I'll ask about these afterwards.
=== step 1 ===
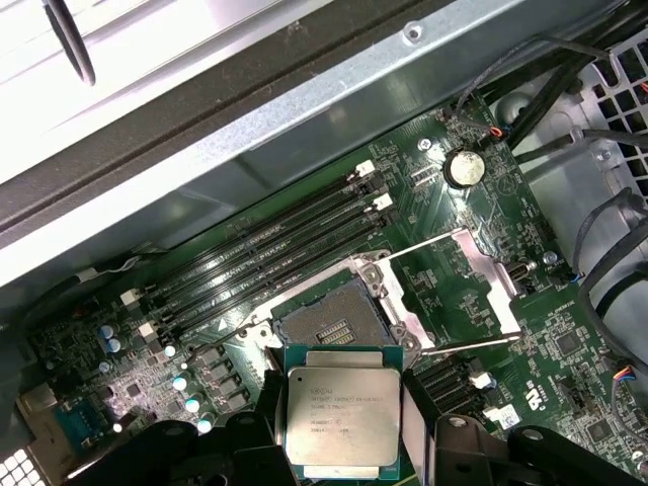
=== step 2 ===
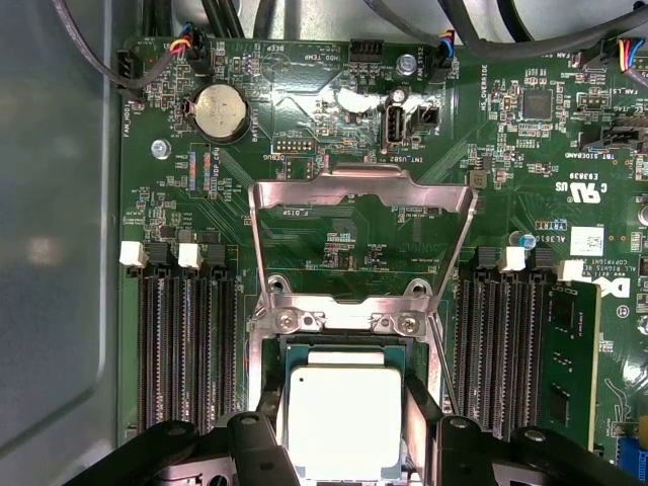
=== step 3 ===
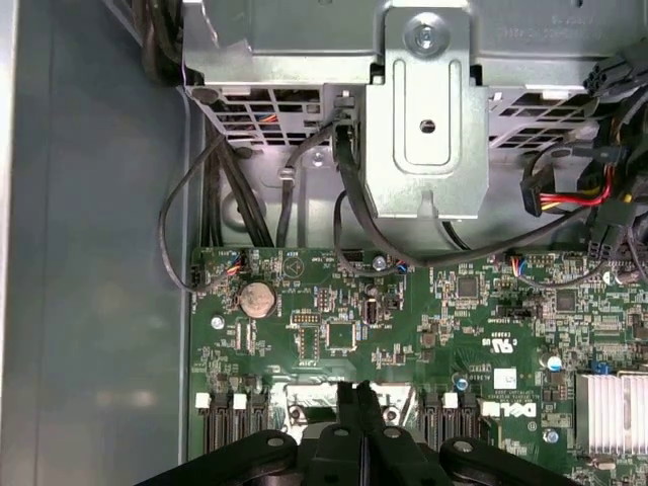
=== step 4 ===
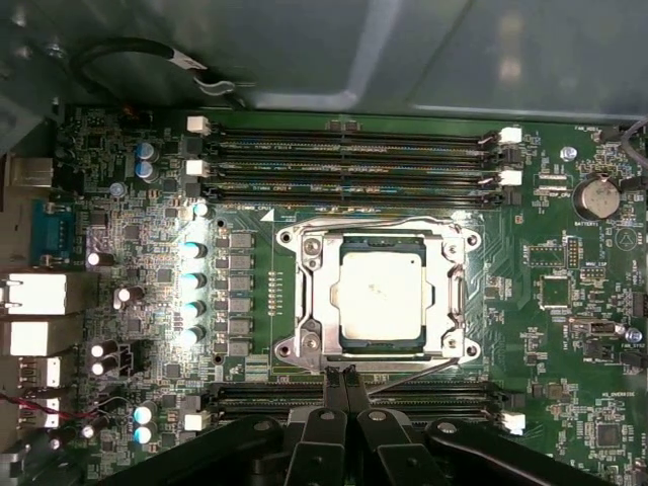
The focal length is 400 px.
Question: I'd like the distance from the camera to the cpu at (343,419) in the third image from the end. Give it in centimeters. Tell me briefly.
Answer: It's roughly 14.8 centimetres from the lens.

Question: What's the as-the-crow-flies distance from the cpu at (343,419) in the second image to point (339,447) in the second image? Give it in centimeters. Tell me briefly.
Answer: Close to 1.1 centimetres.

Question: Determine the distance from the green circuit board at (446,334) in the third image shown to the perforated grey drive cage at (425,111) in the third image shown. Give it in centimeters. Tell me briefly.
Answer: Around 13.6 centimetres.

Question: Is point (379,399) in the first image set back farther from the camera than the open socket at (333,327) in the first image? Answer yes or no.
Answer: no

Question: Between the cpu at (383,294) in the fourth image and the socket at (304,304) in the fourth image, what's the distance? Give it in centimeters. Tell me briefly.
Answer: Roughly 3.9 centimetres.

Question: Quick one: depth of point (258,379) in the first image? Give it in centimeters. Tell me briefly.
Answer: Roughly 24.0 centimetres from the viewpoint.

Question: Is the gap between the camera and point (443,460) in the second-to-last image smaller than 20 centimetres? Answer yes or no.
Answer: yes

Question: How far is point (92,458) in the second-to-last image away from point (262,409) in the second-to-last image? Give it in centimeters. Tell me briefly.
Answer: I get 9.9 centimetres.

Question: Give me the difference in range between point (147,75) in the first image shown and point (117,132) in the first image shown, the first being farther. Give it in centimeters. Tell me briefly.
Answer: It's 17.3 centimetres deeper.

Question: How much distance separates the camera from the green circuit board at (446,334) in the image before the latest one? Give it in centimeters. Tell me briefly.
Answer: 23.9 centimetres, roughly.

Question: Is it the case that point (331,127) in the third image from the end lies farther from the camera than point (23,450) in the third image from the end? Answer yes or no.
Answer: yes

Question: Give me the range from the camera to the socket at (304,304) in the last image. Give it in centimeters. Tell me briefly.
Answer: I'd say 20.0 centimetres.

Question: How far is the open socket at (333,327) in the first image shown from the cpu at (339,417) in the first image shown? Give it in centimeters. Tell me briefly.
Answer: They're about 9.1 centimetres apart.

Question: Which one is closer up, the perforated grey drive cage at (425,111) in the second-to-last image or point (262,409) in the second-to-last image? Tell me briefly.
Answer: That's the perforated grey drive cage at (425,111) in the second-to-last image.

